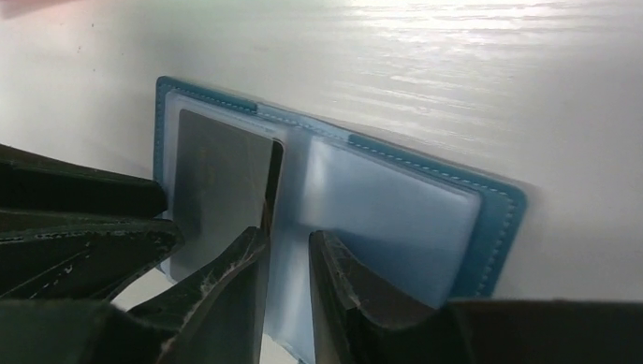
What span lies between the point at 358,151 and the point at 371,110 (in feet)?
0.049

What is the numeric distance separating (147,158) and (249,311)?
0.127 metres

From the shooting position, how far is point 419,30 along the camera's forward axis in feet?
0.427

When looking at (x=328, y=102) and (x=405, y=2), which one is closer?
(x=405, y=2)

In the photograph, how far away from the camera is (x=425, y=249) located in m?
0.143

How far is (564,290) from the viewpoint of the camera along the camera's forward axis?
0.128m

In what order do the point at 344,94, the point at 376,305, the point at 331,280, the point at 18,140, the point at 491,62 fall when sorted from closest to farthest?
the point at 376,305 → the point at 331,280 → the point at 491,62 → the point at 344,94 → the point at 18,140

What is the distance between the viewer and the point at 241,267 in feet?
0.321

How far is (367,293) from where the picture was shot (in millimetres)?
83

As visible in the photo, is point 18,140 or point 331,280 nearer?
point 331,280

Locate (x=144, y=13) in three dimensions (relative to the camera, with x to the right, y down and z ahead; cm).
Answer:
(-8.2, -7.9, 18.3)

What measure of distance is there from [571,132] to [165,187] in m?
0.168

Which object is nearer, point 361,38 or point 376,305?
point 376,305

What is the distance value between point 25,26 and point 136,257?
175 mm

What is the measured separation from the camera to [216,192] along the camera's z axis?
0.178 meters

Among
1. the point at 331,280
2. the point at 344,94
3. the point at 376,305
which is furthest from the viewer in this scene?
the point at 344,94

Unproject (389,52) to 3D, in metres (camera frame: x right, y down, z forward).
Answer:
(0.022, -0.043, 0.136)

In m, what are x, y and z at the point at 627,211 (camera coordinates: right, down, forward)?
(0.084, 0.008, 0.116)

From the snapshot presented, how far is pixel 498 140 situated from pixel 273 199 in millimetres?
84

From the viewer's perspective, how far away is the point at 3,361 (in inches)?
1.13

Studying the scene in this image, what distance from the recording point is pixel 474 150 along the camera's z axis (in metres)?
0.131

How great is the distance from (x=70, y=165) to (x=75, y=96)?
0.258 feet

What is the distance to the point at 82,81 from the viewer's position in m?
0.215
